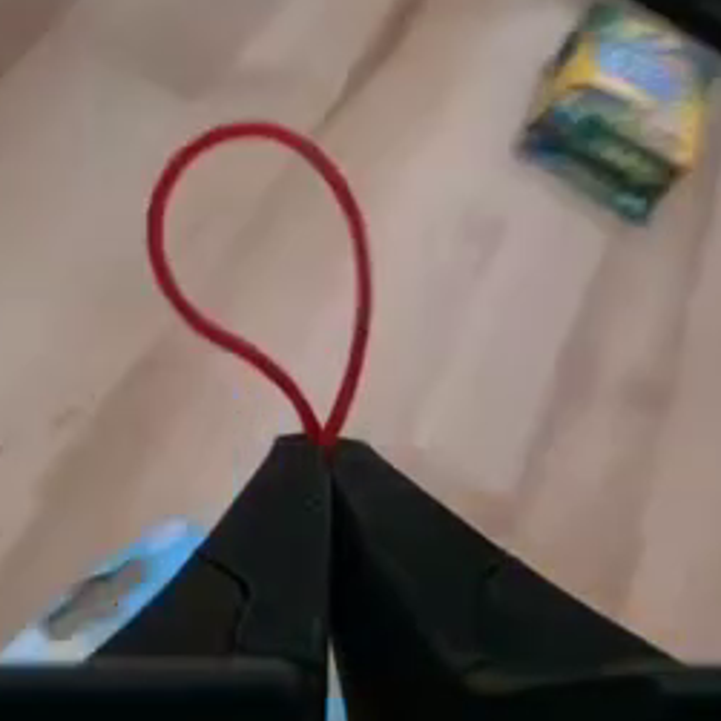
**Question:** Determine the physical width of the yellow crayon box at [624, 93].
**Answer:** 7.9 cm

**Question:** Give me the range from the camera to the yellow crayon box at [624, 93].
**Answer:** 44.0 cm

